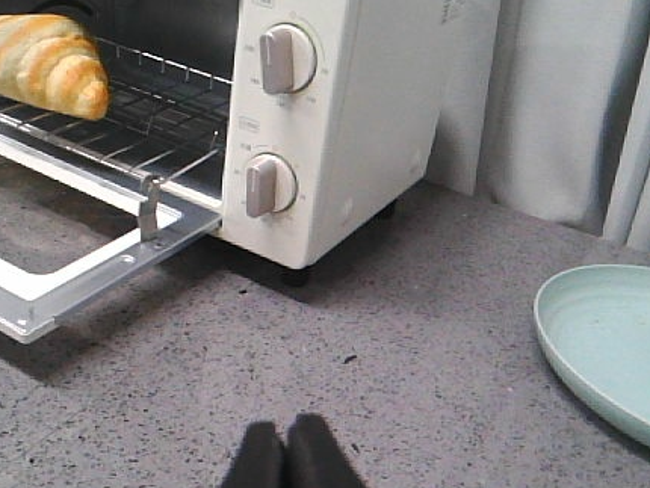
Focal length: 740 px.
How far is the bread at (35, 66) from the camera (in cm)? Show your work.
Physical size ≈ 6.4 cm
Opposite edges: (27, 103), (48, 13)
Size in pixels = √((48 − 27)² + (103 − 13)²) = 92 px
Distance from the camera = focal length × physical size / size in pixels = 740 × 6.4 / 92 = 51.5 cm
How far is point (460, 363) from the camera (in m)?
0.442
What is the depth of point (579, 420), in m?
0.411
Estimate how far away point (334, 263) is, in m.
0.526
